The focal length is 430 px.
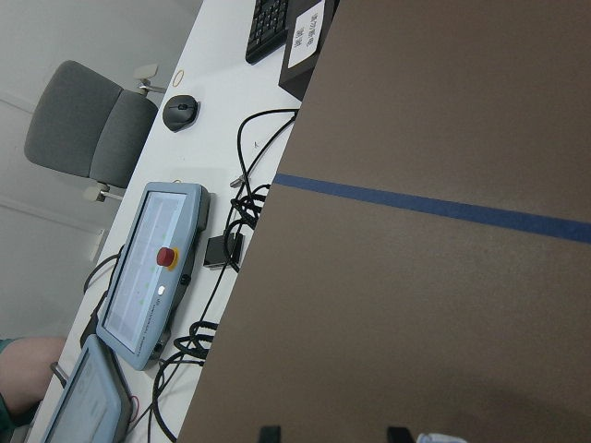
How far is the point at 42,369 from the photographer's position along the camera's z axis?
1.060 metres

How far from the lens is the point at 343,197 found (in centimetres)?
33.1

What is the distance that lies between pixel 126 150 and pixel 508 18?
173.8 centimetres

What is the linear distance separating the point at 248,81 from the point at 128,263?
0.391 meters

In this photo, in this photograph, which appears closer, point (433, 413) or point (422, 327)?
point (433, 413)

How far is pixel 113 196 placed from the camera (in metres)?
1.814

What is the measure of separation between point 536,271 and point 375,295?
0.098 m

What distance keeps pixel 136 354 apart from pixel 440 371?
1.766 feet

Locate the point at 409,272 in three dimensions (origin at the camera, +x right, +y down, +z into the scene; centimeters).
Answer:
(7.1, 3.3, 26.8)

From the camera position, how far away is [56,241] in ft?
6.683

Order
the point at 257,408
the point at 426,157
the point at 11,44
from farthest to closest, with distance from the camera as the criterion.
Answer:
the point at 11,44
the point at 257,408
the point at 426,157

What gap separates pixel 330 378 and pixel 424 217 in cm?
12.4

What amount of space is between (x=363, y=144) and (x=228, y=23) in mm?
689

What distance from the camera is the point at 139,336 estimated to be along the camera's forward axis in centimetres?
65.8

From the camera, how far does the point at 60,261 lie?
2.059 m

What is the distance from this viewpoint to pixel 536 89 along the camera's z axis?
0.247m

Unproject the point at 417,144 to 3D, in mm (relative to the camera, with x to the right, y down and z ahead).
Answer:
(84, -52, 296)

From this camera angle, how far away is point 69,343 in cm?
94.8

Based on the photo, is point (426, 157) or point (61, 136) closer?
point (426, 157)

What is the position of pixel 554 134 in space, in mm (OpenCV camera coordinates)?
(140, -47, 231)

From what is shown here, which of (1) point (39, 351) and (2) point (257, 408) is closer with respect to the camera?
(2) point (257, 408)

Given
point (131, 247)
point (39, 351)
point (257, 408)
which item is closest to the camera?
point (257, 408)

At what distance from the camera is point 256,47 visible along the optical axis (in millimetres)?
725
